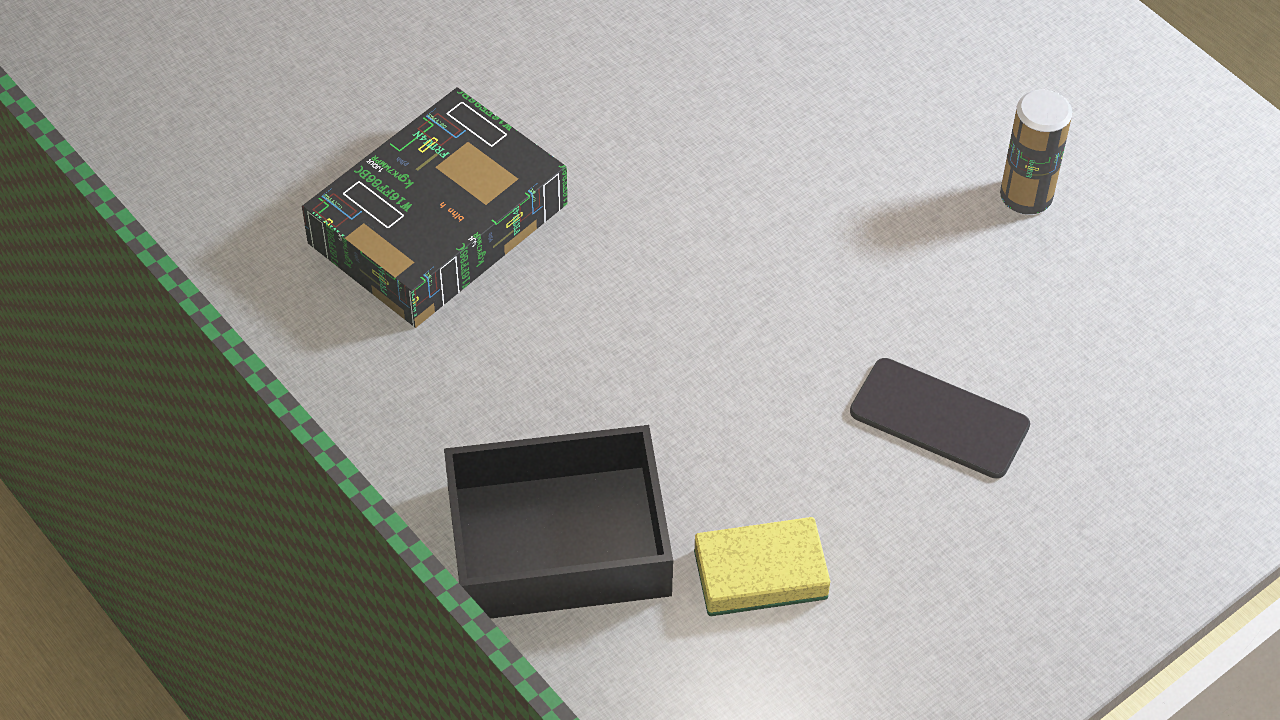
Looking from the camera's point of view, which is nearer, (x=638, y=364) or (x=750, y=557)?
(x=750, y=557)

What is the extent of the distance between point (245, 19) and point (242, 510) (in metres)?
0.655

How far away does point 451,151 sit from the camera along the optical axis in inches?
94.45

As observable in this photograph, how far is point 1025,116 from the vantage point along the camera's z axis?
7.652 ft

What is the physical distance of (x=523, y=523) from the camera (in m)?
2.216

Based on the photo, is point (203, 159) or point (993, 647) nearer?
point (993, 647)

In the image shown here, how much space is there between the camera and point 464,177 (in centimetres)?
238.0

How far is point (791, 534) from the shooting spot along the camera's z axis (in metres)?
2.181

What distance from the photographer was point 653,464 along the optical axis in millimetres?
2184

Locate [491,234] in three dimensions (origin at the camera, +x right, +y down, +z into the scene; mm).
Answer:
(-143, -121, 2354)

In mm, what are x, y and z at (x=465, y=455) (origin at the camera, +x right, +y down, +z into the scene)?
(-156, 86, 2194)

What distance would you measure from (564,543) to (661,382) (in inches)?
7.89

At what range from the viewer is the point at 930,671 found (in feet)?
7.002

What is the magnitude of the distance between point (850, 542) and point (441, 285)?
464 mm

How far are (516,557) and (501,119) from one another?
1.557ft

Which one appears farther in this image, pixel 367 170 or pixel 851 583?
pixel 367 170

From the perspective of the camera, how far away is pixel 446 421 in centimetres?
228.4
